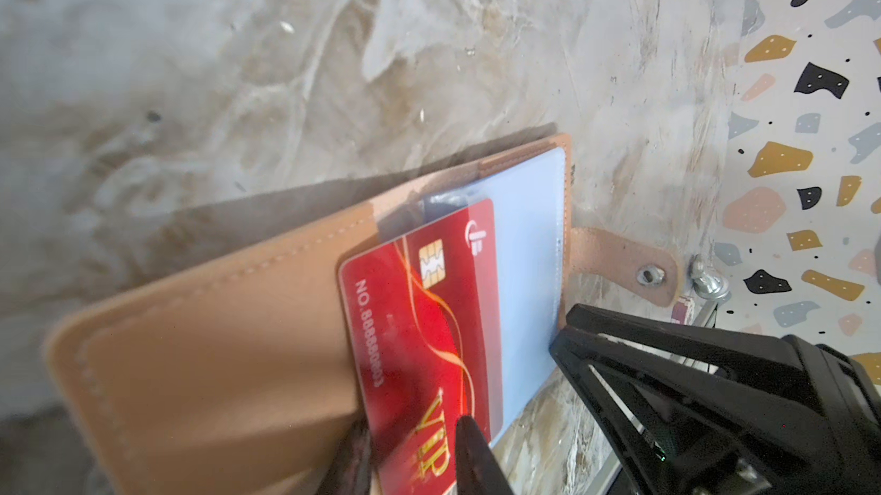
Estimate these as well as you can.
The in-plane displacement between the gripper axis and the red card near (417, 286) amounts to 0.1 cm right and 3.5 cm up.
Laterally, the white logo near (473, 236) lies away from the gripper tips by 1.8 cm right.
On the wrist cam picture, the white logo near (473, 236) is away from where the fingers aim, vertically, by 4.0 cm up.
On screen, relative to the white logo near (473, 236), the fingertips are lower.
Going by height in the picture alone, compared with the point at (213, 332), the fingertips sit lower.
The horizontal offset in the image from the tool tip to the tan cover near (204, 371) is 3.8 cm left.
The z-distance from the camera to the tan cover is 6.4 cm.
